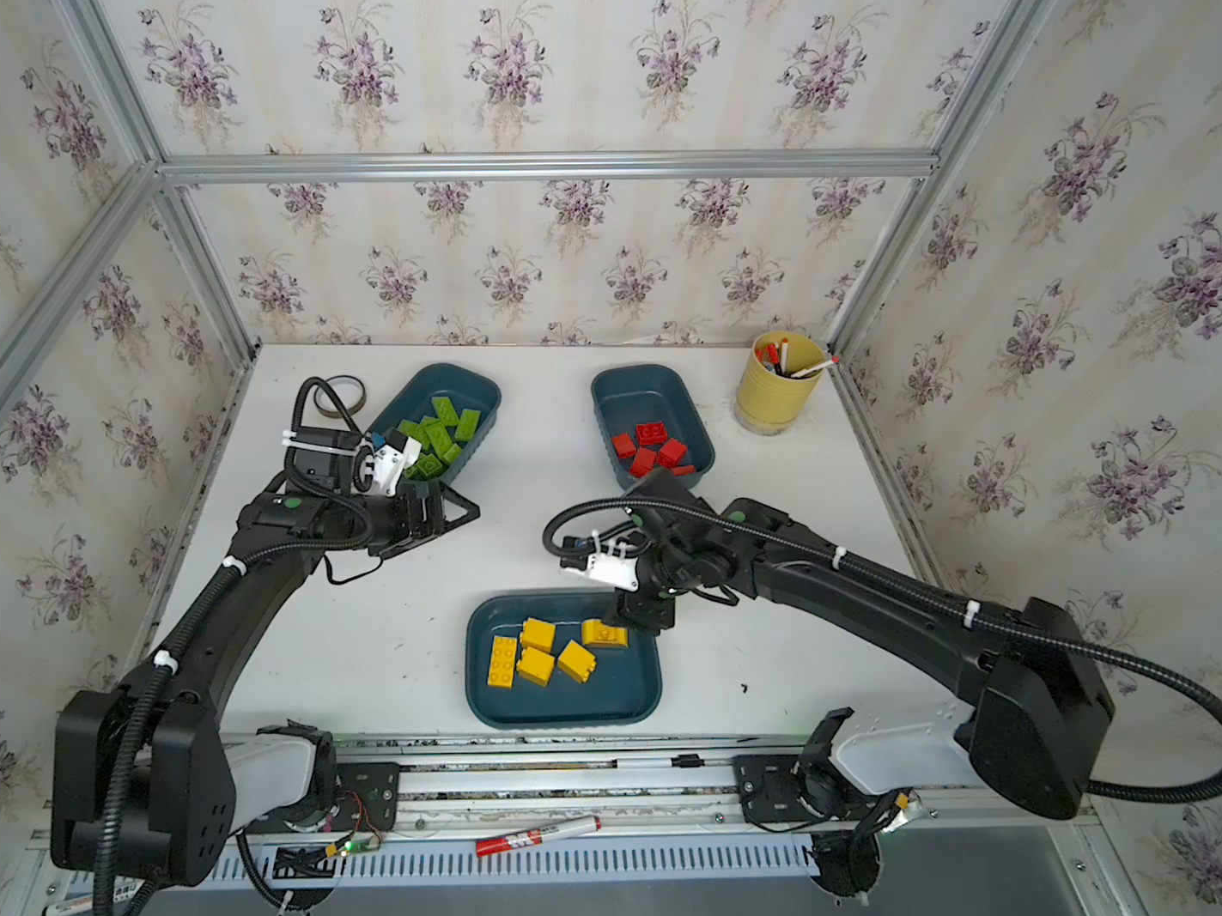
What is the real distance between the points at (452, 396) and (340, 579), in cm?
49.0
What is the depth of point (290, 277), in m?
1.151
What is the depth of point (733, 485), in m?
1.044
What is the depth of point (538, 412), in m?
1.128
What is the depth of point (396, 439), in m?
0.773
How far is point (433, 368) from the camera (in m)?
1.111
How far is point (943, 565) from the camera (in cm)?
99.9
